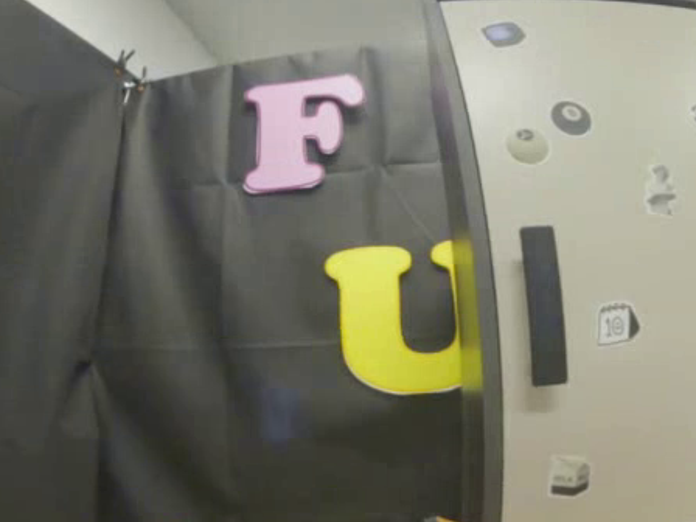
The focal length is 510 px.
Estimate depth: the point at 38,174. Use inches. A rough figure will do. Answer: 35 inches.
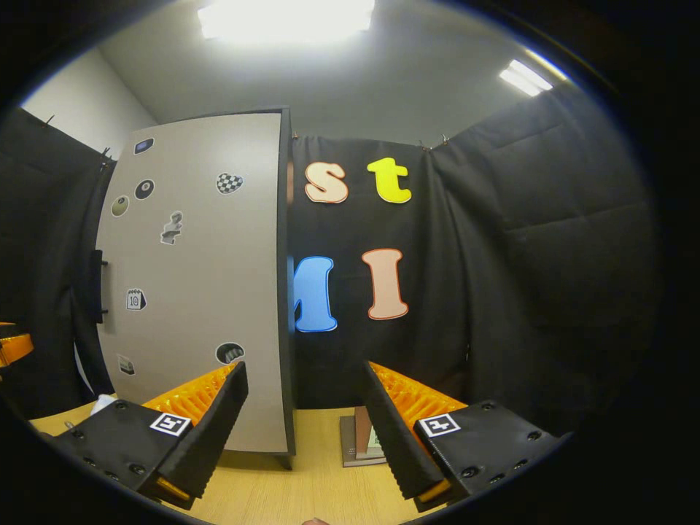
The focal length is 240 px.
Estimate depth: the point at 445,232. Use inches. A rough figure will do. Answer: 36 inches.
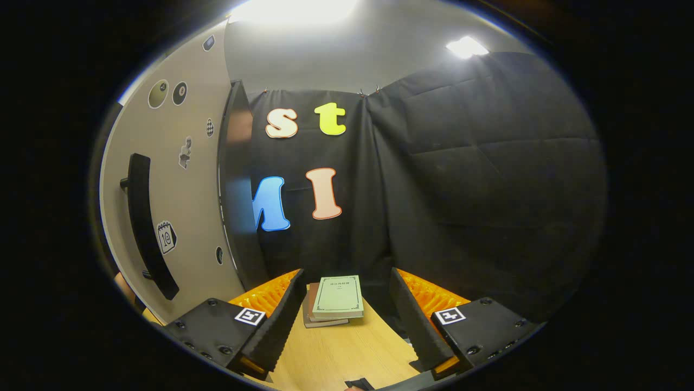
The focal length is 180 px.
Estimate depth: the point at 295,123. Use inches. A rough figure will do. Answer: 35 inches.
